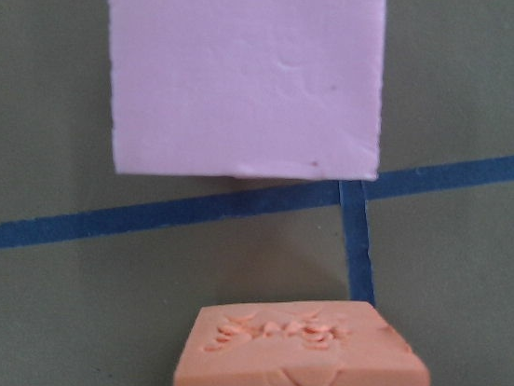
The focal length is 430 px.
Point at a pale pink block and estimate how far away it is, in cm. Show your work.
Position in the image: (244, 72)
Edges: (111, 75), (382, 75)
Apparent size = 382 - 111 = 271 px
Actual size ≈ 6.2 cm
Distance from the camera = focal length * actual size / apparent size = 430 * 6.2 / 271 = 9.8 cm
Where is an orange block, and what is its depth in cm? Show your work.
Position in the image: (300, 369)
Edges: (180, 358), (419, 358)
Apparent size = 419 - 180 = 239 px
Actual size ≈ 6.3 cm
Distance from the camera = focal length * actual size / apparent size = 430 * 6.3 / 239 = 11.3 cm
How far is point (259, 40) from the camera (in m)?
0.098
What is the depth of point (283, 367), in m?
0.105
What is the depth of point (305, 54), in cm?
9.9
